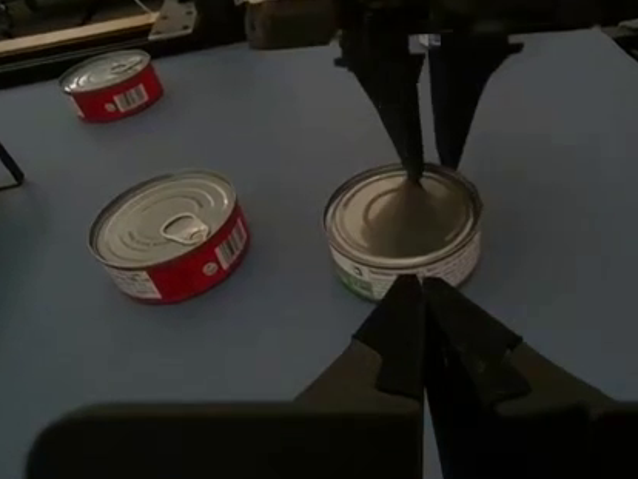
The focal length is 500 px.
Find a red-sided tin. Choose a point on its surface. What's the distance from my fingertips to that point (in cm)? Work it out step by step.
Where the fingertips would meet: pixel (428, 303), depth ≈ 11.0 cm
Red-sided tin: pixel (168, 241), depth ≈ 28.2 cm
Forward = object depth − fingertip depth = 28.2 − 11.0 = 17.2 cm
Right of the fingertips ≈ -13.1 cm
Down from the fingertips ≈ -0.5 cm
Straight-line distance = √(forward² + right² + down²) = √(17.2² + (-13.1)² + (-0.5)²) = 21.6 cm
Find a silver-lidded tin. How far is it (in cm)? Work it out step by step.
Location: (401, 225)
Opposite edges: (330, 242), (480, 215)
Span in pixels = √((480 − 330)² + (242 − 215)²) = 152 px
Real span ≈ 7.8 cm
Depth = focal length × real span / span in pixels = 500 × 7.8 / 152 = 25.7 cm
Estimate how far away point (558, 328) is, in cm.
24.3
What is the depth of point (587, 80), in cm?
41.4
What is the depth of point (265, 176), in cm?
36.8
